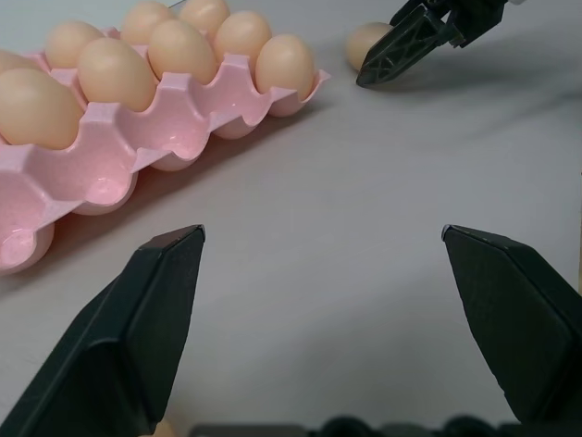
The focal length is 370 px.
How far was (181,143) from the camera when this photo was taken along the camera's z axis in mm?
208

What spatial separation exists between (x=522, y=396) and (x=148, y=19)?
0.270m

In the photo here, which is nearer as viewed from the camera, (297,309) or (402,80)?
(297,309)

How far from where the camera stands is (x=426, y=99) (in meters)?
0.271

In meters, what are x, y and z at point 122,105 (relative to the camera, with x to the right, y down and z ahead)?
(-0.092, -0.062, 0.197)

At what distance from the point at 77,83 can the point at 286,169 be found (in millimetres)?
129

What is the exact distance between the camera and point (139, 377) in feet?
0.202

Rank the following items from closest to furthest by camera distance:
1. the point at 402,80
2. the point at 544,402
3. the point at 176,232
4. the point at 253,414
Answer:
1. the point at 544,402
2. the point at 176,232
3. the point at 253,414
4. the point at 402,80

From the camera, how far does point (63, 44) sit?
0.208m

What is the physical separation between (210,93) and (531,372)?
21.5cm

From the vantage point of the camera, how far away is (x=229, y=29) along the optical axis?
24.1cm

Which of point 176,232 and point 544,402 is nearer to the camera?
point 544,402

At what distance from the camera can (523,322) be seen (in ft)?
0.229

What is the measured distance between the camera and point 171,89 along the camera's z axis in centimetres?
20.9

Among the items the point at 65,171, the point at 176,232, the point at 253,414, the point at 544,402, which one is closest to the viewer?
the point at 544,402

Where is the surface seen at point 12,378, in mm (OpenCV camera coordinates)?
(-109, 63, 141)

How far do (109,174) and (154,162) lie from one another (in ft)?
0.085

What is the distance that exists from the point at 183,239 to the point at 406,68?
235 millimetres

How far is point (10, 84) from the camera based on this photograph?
176mm

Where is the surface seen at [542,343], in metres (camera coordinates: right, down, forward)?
(0.045, 0.023, 0.065)

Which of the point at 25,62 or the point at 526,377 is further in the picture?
the point at 25,62

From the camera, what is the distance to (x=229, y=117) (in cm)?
19.8

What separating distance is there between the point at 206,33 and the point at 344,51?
120 mm
